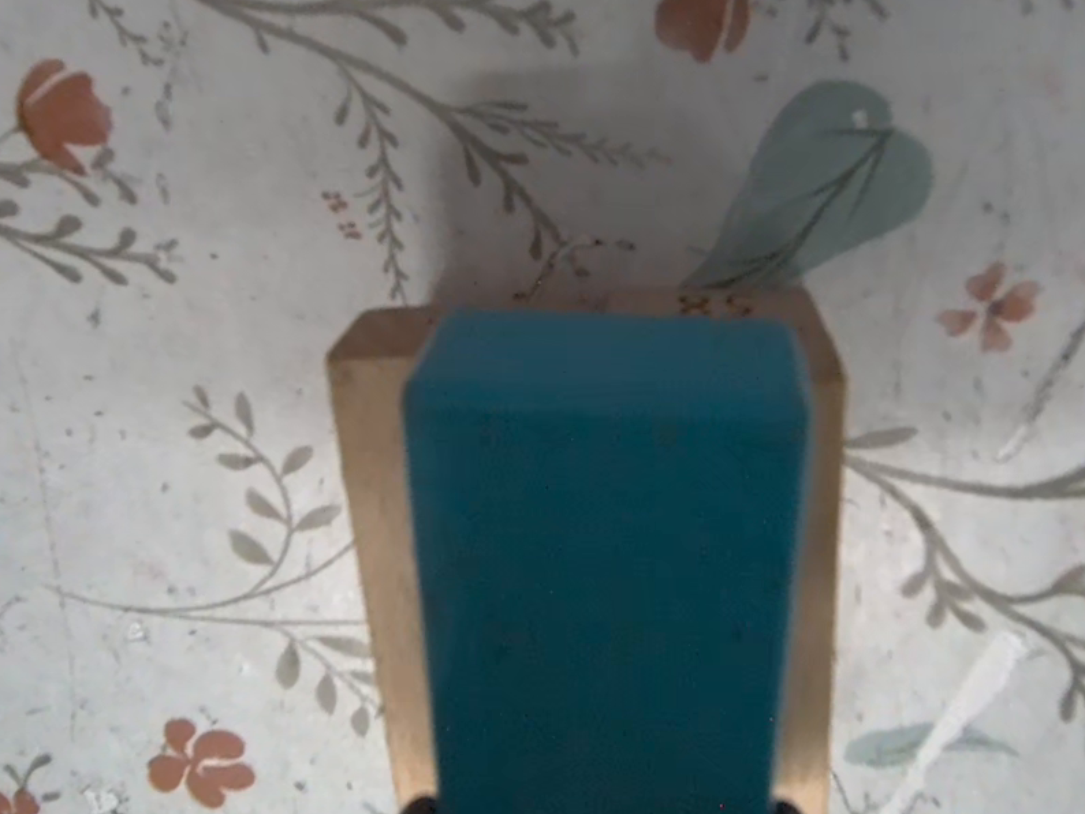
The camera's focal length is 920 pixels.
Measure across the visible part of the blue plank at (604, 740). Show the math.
Physical size ≈ 2.9 cm
Edges: (435, 736), (773, 745)
Apparent size = √((773 - 435)² + (745 - 736)²) = 338 px
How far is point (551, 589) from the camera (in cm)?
7.3
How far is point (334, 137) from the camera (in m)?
0.111
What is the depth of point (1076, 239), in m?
0.110
